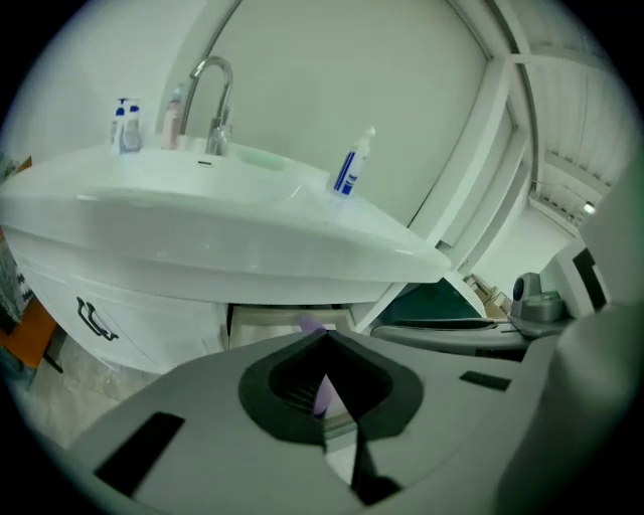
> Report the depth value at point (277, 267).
around 117 mm
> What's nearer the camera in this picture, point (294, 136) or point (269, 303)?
point (269, 303)
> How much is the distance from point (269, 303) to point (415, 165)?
around 1124 mm
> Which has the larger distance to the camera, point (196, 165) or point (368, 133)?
point (368, 133)
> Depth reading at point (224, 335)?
around 234 mm
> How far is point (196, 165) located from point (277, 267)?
around 432 mm
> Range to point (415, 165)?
around 818 mm
